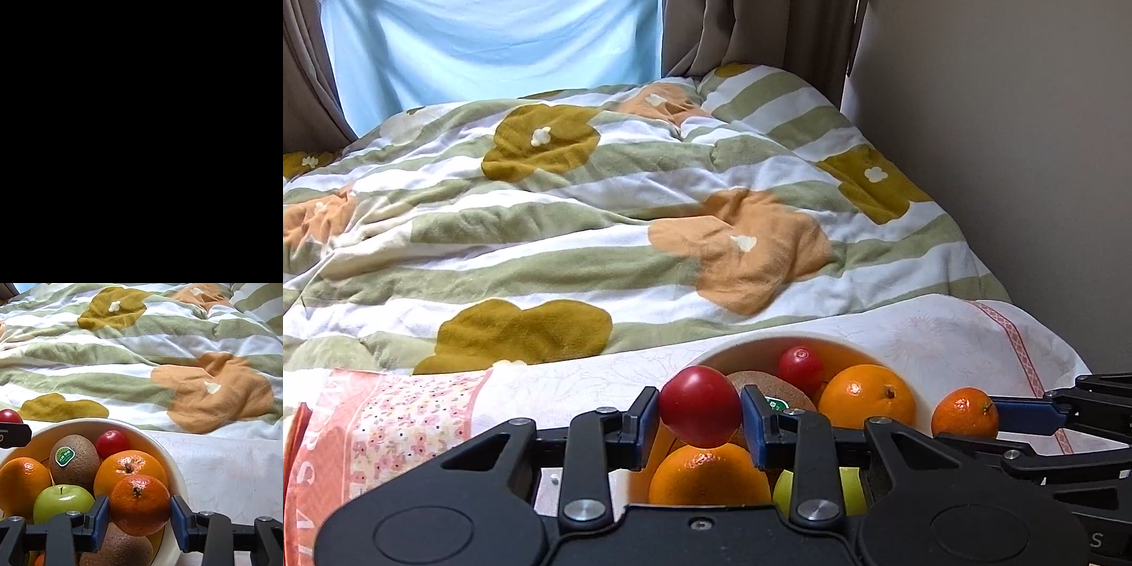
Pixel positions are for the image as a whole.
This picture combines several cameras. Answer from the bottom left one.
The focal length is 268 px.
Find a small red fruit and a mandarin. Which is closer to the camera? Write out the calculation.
Small red fruit: pixel (111, 440), depth ~ 24.8 cm
Mandarin: pixel (140, 505), depth ~ 12.8 cm
Depths: 12.8 < 24.8
Answer: mandarin
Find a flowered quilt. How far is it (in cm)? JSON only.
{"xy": [134, 361], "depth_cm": 68.1}
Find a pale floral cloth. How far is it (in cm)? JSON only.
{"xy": [259, 483], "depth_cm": 24.1}
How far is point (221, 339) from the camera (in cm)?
65.7
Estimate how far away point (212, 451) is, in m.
0.275
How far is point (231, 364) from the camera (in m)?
0.616
